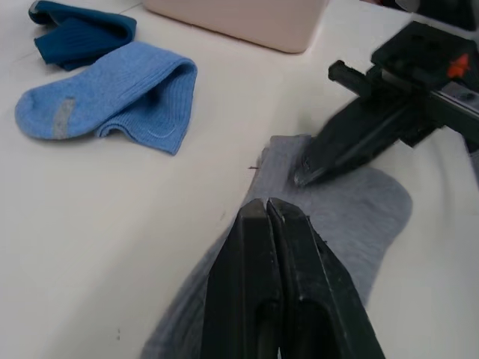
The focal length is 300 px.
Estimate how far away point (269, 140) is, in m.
0.24
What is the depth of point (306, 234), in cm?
7.2
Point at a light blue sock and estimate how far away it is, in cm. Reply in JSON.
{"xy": [135, 91], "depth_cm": 20.8}
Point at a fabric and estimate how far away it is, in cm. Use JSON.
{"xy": [85, 34], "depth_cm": 26.7}
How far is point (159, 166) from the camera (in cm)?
20.6
